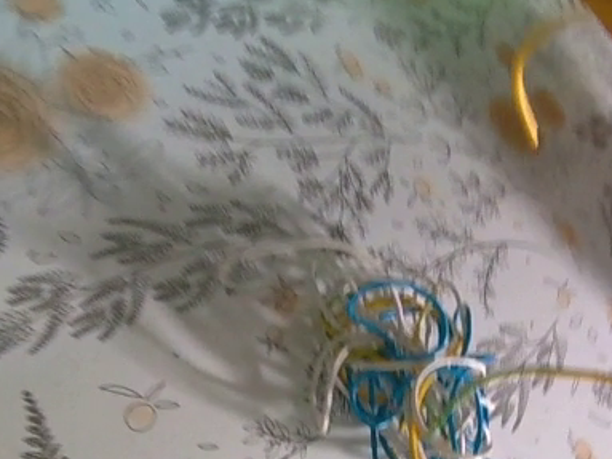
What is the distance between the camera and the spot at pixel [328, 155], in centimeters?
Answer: 26.0 centimeters.
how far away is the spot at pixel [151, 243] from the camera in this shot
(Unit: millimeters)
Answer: 203 millimeters.
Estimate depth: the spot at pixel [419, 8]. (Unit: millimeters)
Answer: 347 millimeters.
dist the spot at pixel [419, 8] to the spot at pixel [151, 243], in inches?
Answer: 8.7 inches.
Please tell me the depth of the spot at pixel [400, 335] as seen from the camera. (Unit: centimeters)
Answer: 21.6 centimeters.
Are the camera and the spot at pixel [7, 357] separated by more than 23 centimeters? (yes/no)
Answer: No.
